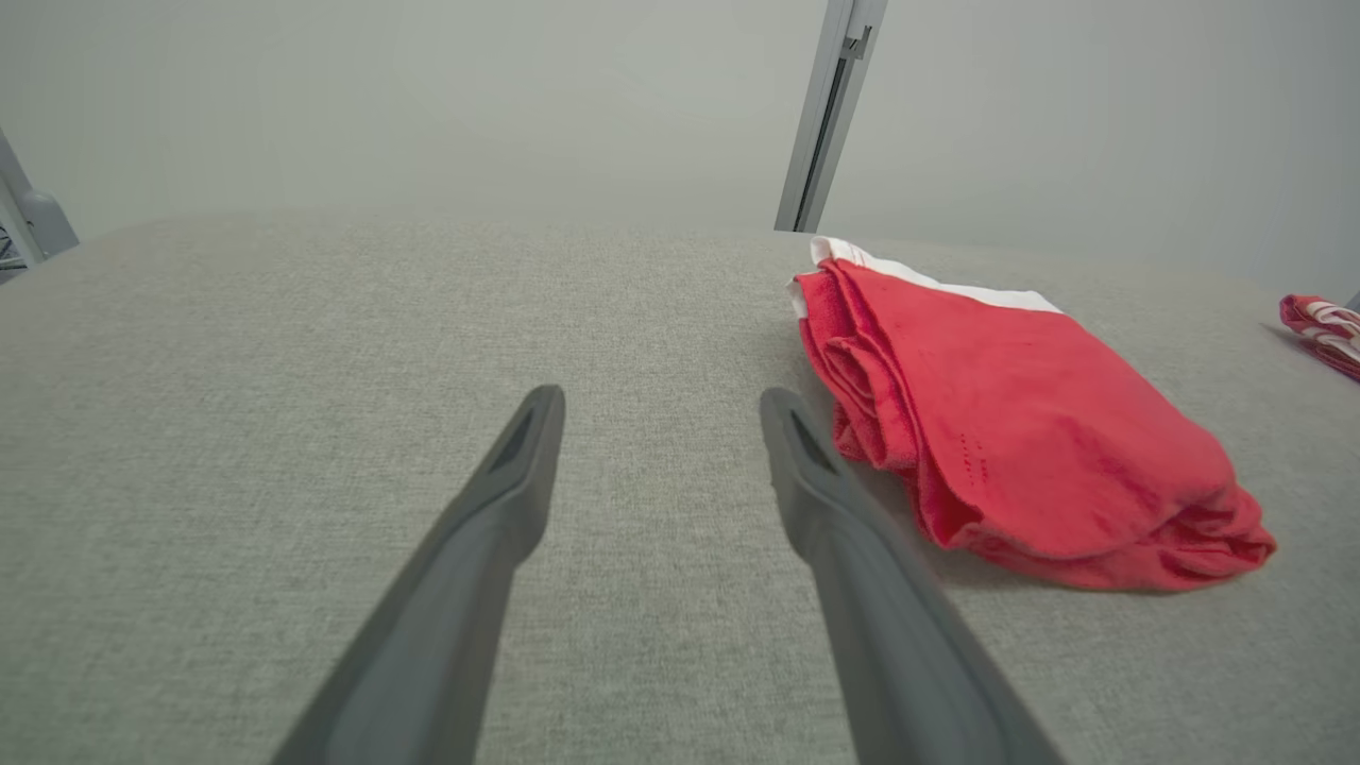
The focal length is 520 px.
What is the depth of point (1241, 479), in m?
0.228
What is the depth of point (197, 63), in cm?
54.7
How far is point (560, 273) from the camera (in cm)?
31.5
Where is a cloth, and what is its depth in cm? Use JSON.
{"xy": [1069, 479], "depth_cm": 16.7}
